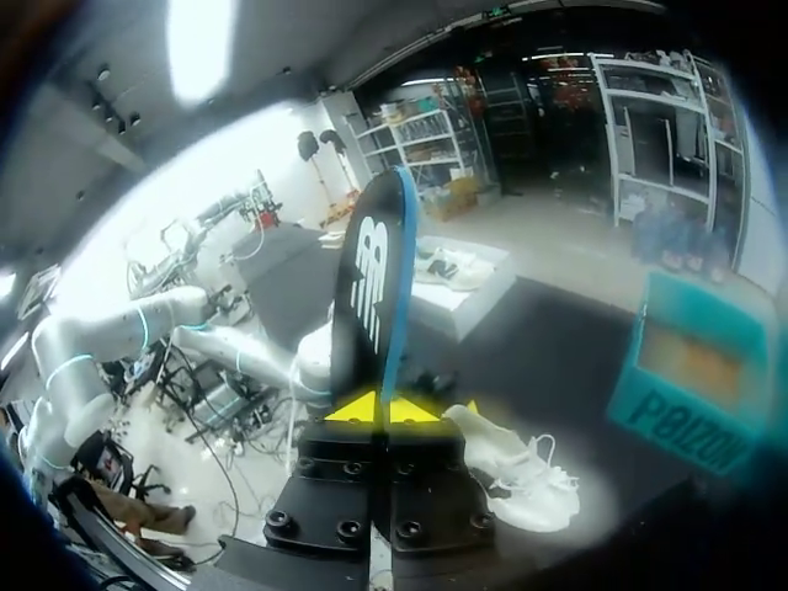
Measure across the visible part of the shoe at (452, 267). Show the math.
Physical size ≈ 10.9 cm
Edges: (449, 287), (456, 251)
Size in pixels = √((456 - 449)² + (287 - 251)²) = 37 px
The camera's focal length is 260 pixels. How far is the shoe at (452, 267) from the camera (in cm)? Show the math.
Depth = focal length · physical size / size in pixels = 260 · 10.9 / 37 = 76.6 cm
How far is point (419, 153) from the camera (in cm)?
368.9
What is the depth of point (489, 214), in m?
2.99
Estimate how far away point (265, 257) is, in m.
2.00
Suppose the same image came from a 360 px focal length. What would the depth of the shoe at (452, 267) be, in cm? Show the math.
Depth = focal length · physical size / size in pixels = 360 · 10.9 / 37 = 106.1 cm
